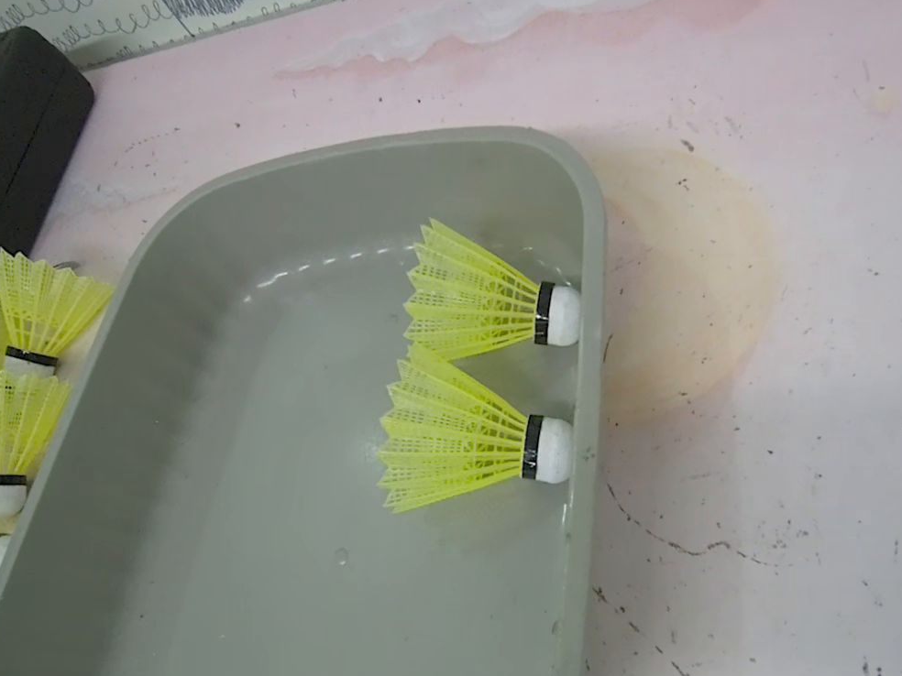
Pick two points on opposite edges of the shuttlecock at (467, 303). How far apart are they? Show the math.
Actual span ≈ 7.1 cm
Opposite edges: (408, 274), (555, 346)
Apparent span = sqrt((555 - 408)^2 + (346 - 274)^2) = 164 px
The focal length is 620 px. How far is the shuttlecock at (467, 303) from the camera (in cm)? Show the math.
Depth = focal length * actual span / apparent span = 620 * 7.1 / 164 = 26.8 cm
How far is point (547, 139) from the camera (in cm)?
26.1
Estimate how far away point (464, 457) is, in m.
0.25
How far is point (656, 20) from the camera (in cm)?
35.8
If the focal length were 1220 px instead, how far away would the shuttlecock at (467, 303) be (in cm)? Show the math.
Depth = focal length * actual span / apparent span = 1220 * 7.1 / 164 = 52.8 cm
